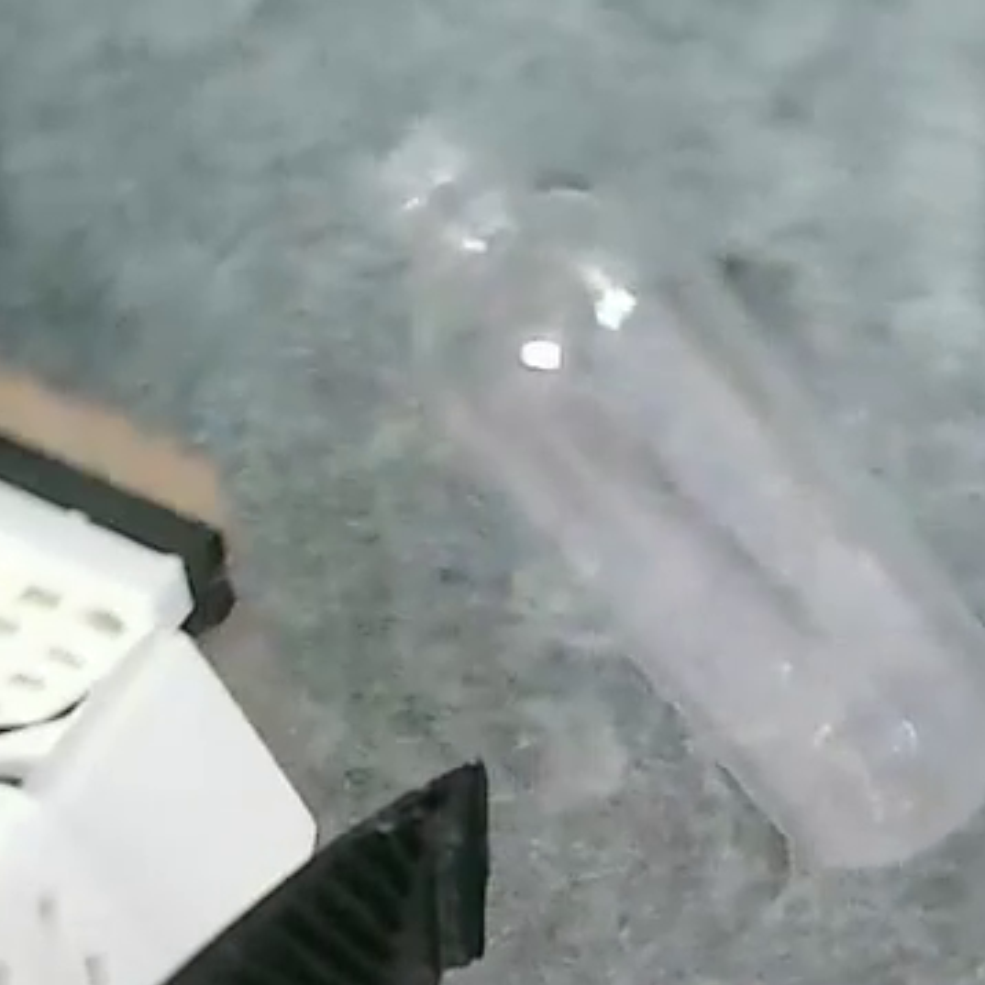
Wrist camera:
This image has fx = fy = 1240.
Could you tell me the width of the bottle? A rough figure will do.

Around 2 in.

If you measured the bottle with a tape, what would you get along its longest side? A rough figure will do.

Around 6 in.

